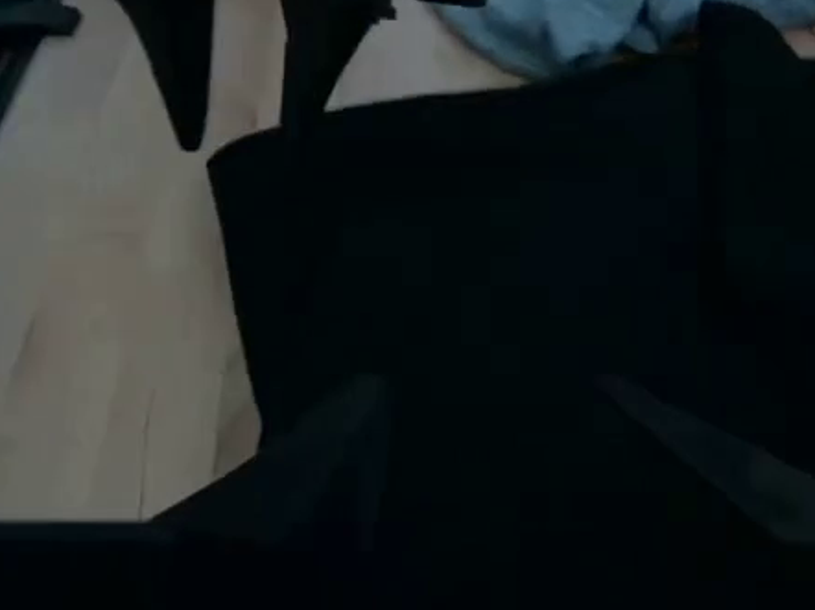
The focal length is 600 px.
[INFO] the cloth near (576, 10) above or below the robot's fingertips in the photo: above
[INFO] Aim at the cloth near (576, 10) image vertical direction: up
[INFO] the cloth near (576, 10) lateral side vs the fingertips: right
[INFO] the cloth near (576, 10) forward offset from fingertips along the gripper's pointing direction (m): 0.288
